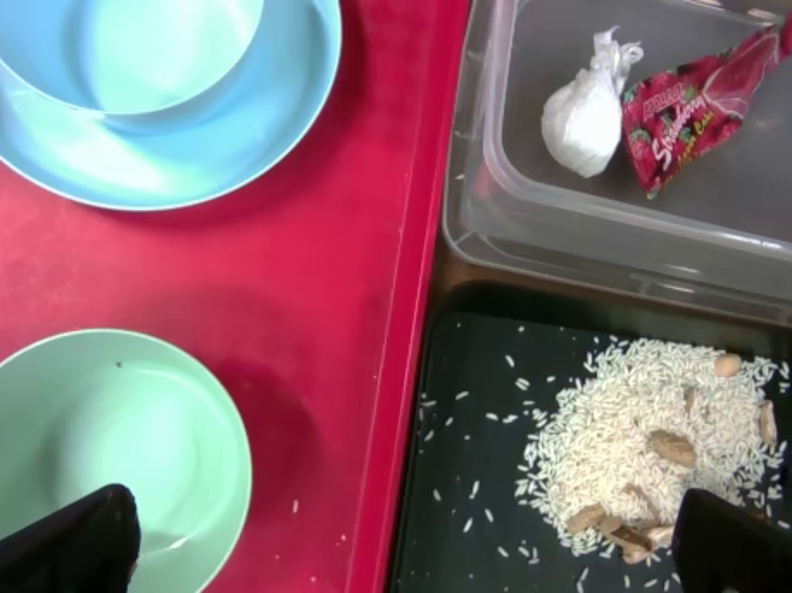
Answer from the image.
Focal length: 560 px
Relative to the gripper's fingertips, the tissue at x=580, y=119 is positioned 8 cm to the right, 4 cm up and 21 cm forward.
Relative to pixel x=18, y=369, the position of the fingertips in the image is lower.
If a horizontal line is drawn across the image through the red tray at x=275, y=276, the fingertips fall below it.
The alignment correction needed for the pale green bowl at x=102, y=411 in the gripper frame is 14 cm to the left and 8 cm down.
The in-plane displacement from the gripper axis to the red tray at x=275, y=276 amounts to 7 cm to the left and 3 cm down.
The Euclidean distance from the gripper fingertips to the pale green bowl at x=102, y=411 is 22 cm.
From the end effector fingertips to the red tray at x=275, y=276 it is 20 cm.
